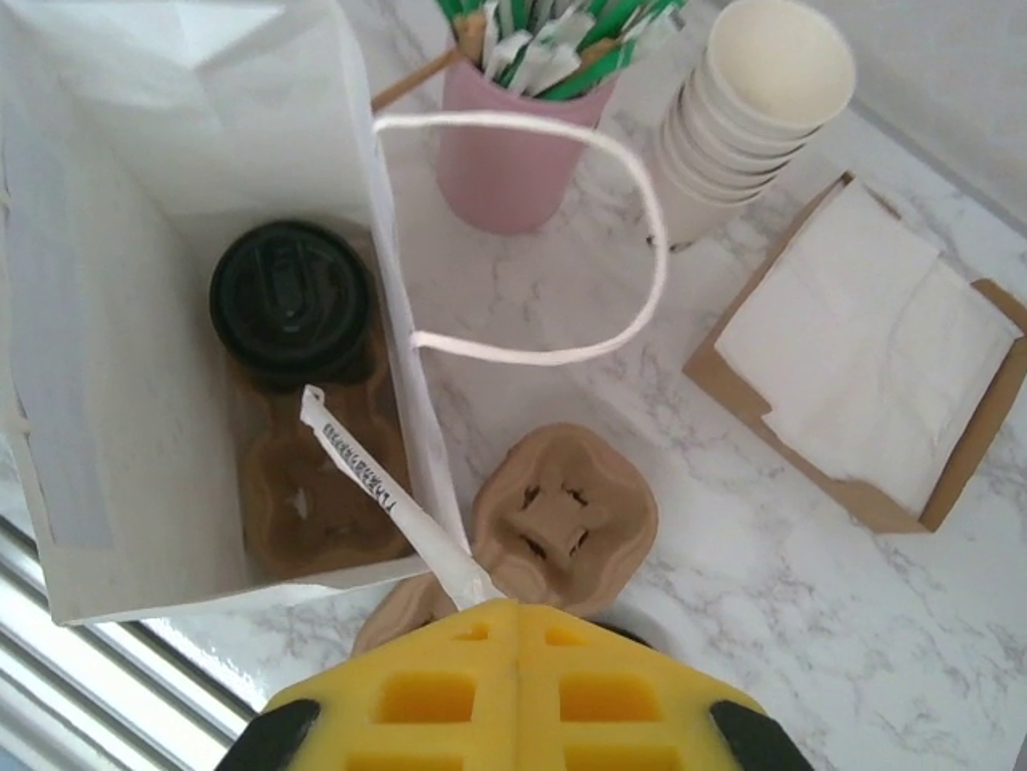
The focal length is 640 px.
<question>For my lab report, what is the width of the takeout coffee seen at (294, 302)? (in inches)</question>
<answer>Maybe 3.4 inches.</answer>
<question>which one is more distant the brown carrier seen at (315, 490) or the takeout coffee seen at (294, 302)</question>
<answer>That's the brown carrier.</answer>
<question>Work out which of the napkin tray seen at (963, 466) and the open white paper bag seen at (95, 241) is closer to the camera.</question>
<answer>The closer one is the open white paper bag.</answer>
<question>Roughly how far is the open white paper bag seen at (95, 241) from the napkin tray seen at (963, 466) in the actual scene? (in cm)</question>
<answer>Straight line: 56.9 centimetres.</answer>
